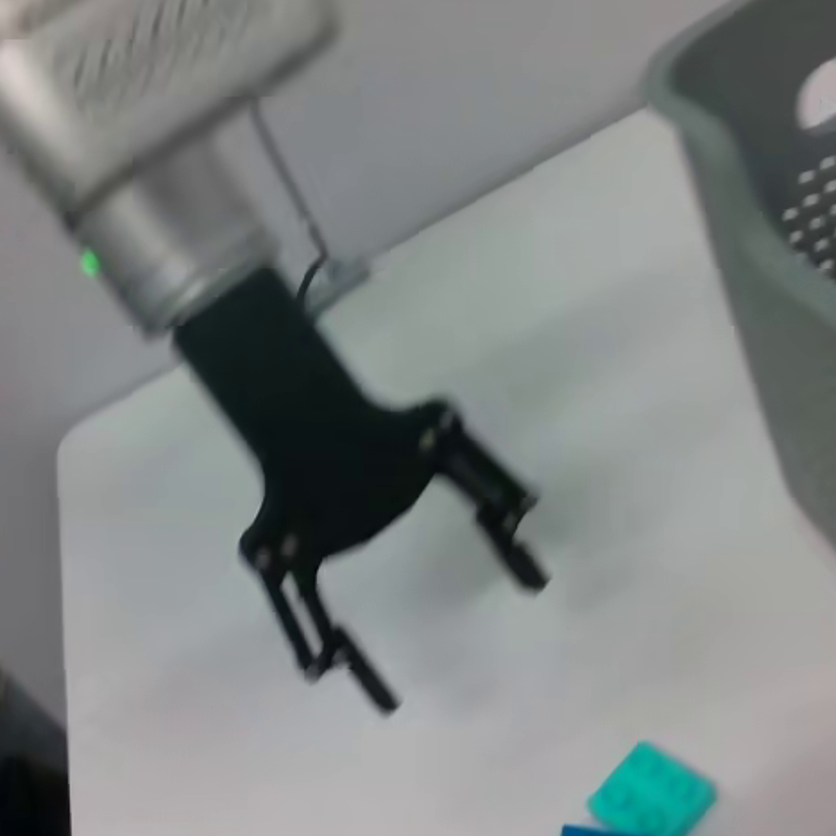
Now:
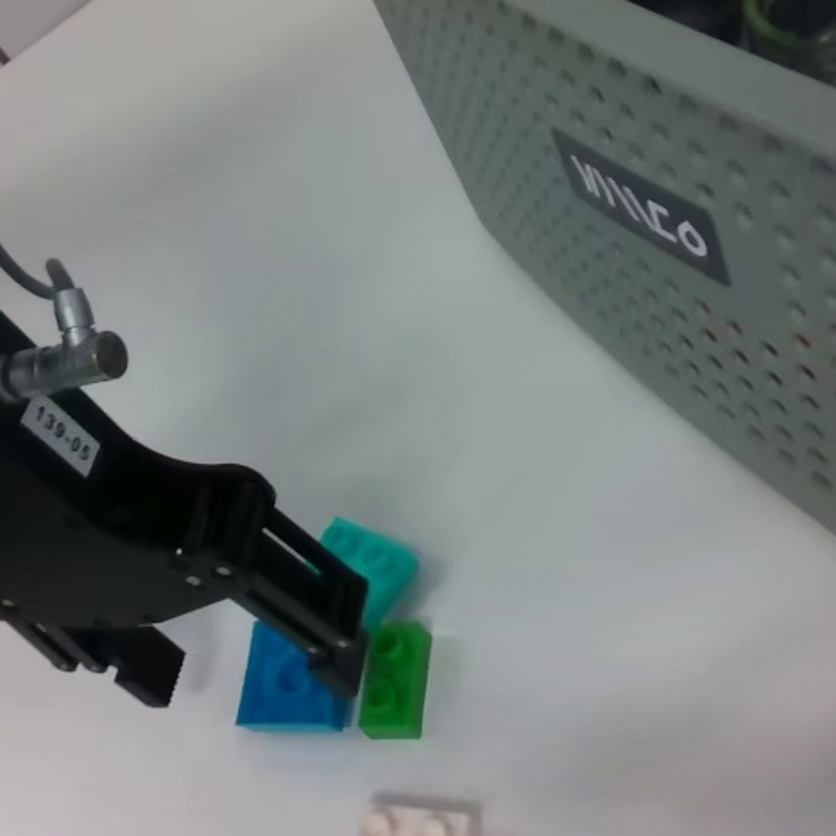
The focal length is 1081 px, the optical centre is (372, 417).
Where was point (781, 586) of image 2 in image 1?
out of view
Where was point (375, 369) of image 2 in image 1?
[675, 606]
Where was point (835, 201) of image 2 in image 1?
out of view
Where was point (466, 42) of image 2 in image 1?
[831, 370]
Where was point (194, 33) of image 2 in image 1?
[511, 273]
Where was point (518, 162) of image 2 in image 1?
out of view
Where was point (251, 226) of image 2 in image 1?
[559, 454]
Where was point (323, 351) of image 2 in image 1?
[624, 581]
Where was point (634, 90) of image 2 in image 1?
out of view
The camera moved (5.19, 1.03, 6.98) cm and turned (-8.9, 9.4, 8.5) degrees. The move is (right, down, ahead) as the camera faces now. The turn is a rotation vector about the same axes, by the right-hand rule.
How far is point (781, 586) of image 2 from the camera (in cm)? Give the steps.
In image 1: out of view, so can't triangulate
Estimated depth ≈ 28.3 cm
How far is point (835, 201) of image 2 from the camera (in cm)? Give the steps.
In image 1: out of view, so can't triangulate
Estimated depth ≈ 17.5 cm
